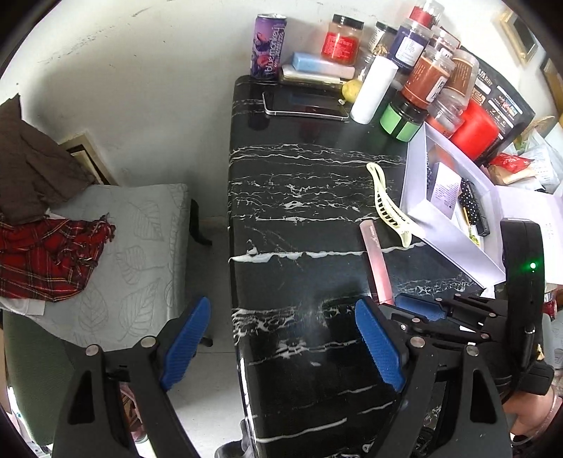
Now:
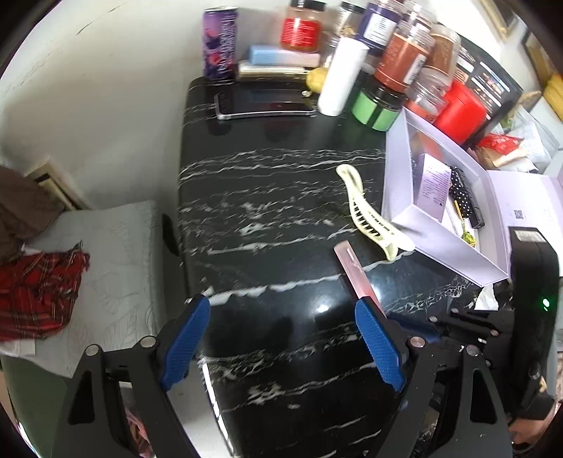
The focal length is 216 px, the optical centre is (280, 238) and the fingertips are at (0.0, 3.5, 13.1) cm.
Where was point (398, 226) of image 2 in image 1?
[413, 218]
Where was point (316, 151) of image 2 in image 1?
[348, 151]
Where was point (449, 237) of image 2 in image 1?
[456, 234]
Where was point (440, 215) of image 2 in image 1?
[449, 216]
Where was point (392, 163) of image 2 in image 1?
[411, 167]
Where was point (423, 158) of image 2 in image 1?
[437, 166]
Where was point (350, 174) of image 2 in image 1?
[376, 171]
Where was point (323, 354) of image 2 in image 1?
[345, 317]
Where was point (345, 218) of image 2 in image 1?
[369, 208]
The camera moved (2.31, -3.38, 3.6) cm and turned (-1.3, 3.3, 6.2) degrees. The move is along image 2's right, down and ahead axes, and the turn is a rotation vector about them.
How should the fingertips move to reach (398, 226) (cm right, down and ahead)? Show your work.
Same point in image 1: (413, 218)
Lens distortion: too large to triangulate
Depth ≈ 20.5 cm
Right of the camera ≈ 12.5 cm
Down from the camera ≈ -1.3 cm
From the fingertips = (right, down, depth) − fingertips = (12.5, -1.3, 20.5) − (0.0, 3.5, 13.1) = (12.5, -4.8, 7.4) cm
Between the fingers? no
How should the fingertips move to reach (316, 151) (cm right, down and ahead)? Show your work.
Same point in image 1: (348, 151)
Lens distortion: too large to triangulate
Depth ≈ 25.4 cm
Right of the camera ≈ 4.5 cm
Down from the camera ≈ -10.9 cm
From the fingertips = (right, down, depth) − fingertips = (4.5, -10.9, 25.4) − (0.0, 3.5, 13.1) = (4.5, -14.4, 12.3) cm
Between the fingers? no
